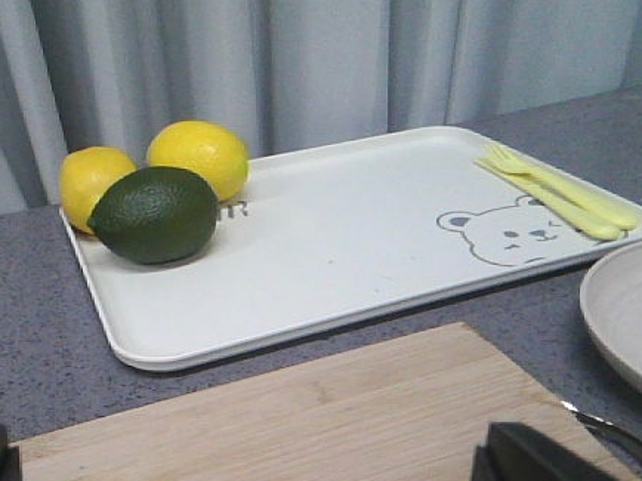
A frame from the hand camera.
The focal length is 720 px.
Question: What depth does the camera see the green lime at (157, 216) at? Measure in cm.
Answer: Relative to the camera, the green lime at (157, 216) sits at a depth of 46.4cm.

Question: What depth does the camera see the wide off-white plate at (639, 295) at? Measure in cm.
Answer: Relative to the camera, the wide off-white plate at (639, 295) sits at a depth of 42.3cm.

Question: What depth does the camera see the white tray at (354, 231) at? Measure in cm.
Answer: Relative to the camera, the white tray at (354, 231) sits at a depth of 52.8cm.

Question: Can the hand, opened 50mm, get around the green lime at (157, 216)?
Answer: No.

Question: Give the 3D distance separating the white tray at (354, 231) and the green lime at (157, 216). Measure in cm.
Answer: The direct distance between the white tray at (354, 231) and the green lime at (157, 216) works out to 15.0cm.

